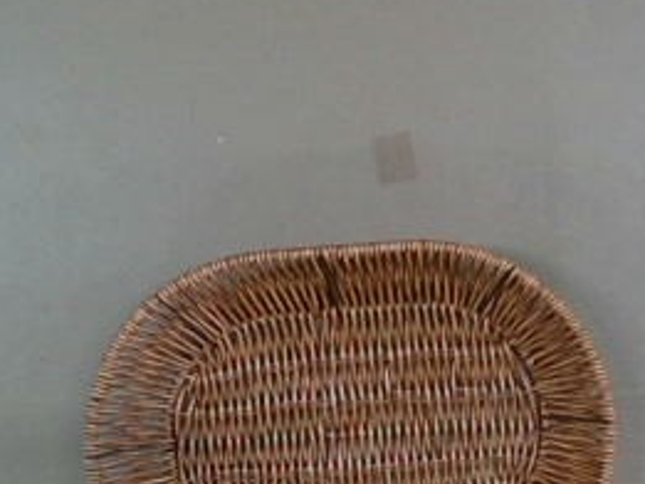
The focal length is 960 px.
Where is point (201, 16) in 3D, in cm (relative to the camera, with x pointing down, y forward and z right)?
(-12.9, 60.0, -6.7)

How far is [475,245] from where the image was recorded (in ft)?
1.889

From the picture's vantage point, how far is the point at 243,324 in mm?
586

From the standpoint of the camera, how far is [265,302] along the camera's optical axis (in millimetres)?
579

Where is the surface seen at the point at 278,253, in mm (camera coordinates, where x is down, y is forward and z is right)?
(8, 572, -24)

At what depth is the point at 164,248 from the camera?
1.971 feet

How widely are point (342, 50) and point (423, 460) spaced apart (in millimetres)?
248

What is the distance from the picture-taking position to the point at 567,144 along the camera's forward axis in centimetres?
57.0

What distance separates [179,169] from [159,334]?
0.100m

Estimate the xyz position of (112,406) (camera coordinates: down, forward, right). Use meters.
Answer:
(0.096, 0.569, -0.119)

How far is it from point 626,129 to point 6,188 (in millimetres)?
370

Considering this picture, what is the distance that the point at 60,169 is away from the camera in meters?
0.609

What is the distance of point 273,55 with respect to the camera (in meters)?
0.594

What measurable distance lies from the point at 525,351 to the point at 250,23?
0.823 ft

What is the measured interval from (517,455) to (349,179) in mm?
195

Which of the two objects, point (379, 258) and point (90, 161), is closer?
point (379, 258)

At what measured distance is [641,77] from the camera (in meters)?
0.564

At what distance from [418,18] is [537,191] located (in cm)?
12.2

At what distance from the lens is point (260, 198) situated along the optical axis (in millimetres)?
593
